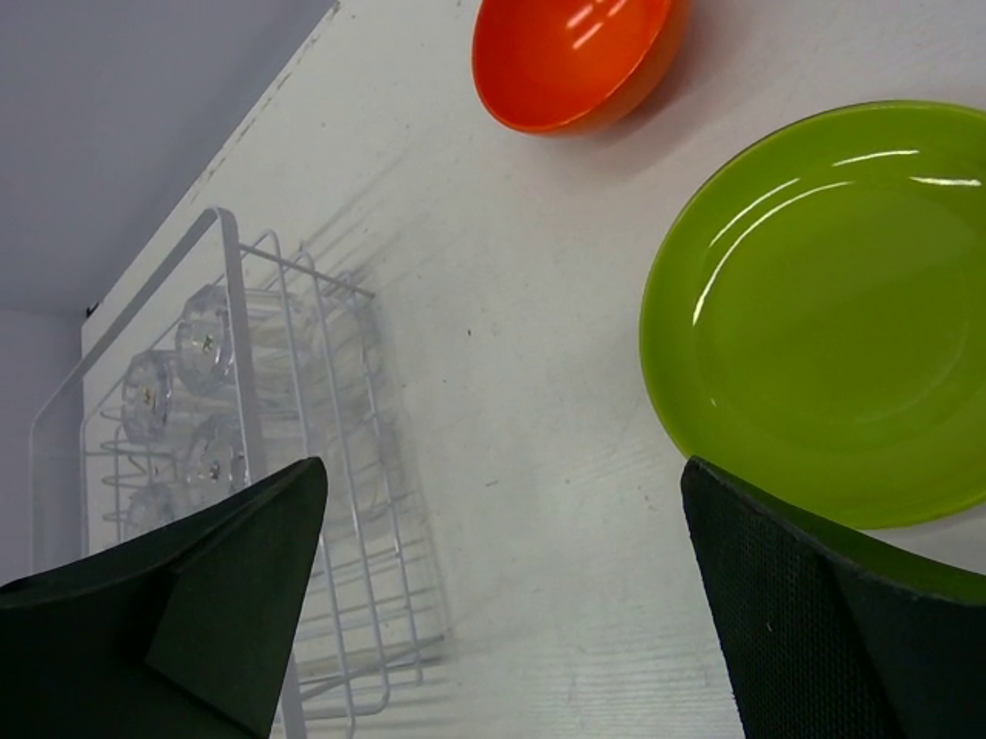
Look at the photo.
Input: Would a gripper nudging the green plate at 812,319 straight to the image's vertical midline push it left or right? Answer in JSON.
Output: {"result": "left"}
Input: If this image were split down the middle into two tiles, which tile would lack the part of the green plate at 812,319, left or right? Answer in JSON.
Output: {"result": "left"}
